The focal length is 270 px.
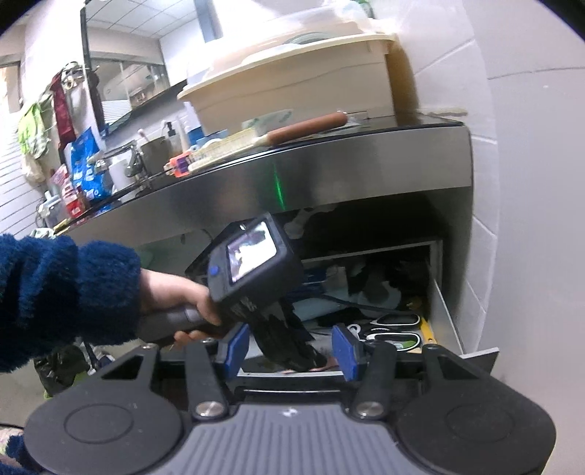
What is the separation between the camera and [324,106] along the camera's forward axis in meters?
0.42

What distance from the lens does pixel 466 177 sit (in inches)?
10.05

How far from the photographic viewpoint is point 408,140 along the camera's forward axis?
0.819ft

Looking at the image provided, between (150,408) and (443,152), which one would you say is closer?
(150,408)

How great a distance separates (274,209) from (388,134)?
156 millimetres

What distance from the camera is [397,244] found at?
15.39 inches

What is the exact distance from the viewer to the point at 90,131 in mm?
744

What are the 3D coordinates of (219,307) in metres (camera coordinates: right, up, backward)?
(-0.063, -0.036, -0.221)

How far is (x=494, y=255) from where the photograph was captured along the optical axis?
0.765ft

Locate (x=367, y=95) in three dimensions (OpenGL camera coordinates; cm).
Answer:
(12.7, 29.7, -40.0)

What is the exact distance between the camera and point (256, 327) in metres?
0.24

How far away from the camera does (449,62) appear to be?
0.21 meters

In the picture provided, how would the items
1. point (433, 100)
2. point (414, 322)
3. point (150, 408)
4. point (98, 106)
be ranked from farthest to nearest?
point (98, 106) → point (414, 322) → point (433, 100) → point (150, 408)

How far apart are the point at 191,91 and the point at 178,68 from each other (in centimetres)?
221.1

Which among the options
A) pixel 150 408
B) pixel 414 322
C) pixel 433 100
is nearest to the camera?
pixel 150 408

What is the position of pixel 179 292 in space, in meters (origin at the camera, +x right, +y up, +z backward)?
(-0.109, -0.027, -0.243)

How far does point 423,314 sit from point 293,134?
1.131 feet

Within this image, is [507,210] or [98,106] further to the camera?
[98,106]

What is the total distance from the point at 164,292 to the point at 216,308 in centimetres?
5.9

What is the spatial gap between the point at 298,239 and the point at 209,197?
0.19 m

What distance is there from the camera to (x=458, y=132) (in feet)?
0.76

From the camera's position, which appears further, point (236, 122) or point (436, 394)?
point (236, 122)

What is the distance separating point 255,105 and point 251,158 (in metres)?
0.23
